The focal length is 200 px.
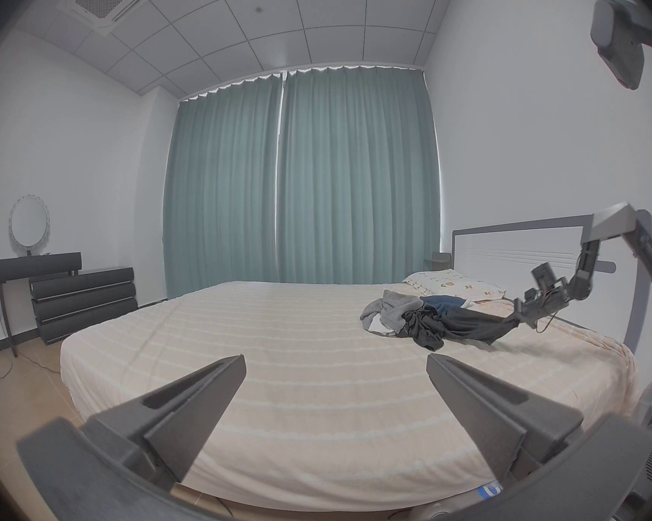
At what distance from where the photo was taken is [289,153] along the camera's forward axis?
1932mm

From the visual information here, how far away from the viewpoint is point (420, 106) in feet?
5.654

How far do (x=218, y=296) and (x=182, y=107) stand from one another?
2.929 meters

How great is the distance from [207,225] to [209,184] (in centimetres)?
48.9

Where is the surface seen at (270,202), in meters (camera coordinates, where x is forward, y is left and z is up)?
(1.996, 0.585, 0.607)

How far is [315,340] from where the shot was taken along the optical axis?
64.4 cm

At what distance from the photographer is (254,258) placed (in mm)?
2064

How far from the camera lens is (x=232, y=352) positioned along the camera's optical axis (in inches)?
21.39

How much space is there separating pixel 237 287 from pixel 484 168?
2.017m

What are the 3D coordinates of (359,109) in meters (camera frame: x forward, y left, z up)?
(1.810, -0.349, 1.637)

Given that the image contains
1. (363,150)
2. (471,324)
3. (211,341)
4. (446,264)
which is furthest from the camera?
(363,150)

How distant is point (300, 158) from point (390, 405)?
6.987 feet

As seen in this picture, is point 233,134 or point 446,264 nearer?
point 446,264

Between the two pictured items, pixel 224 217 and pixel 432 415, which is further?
pixel 224 217

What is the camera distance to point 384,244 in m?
1.910

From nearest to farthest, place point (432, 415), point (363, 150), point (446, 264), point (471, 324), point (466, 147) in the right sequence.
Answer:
point (432, 415) < point (471, 324) < point (466, 147) < point (446, 264) < point (363, 150)

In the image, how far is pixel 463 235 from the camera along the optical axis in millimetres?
1355

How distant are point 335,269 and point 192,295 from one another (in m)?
1.287

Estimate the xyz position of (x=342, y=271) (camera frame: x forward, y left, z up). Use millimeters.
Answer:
(1973, -160, -110)

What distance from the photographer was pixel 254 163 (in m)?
1.983

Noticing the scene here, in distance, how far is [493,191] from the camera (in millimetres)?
977

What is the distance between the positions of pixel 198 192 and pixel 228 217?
56.8cm
